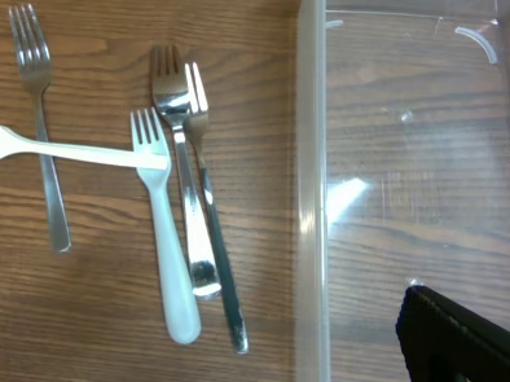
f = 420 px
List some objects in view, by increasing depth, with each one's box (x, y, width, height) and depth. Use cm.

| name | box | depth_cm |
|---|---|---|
| white plastic fork | [131, 109, 70, 235] | 27.7 |
| silver metal fork | [150, 45, 71, 254] | 30.8 |
| silver metal fork | [185, 62, 64, 292] | 31.0 |
| silver metal fork | [9, 4, 62, 249] | 32.6 |

